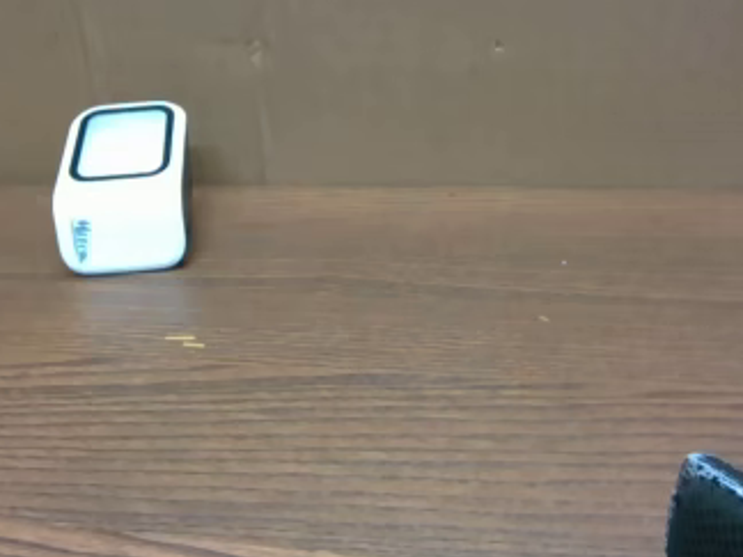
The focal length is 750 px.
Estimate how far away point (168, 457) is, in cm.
36.4
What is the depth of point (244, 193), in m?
0.65
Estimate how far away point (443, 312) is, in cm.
46.0
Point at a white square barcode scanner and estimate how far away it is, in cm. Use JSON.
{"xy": [120, 198], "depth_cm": 51.4}
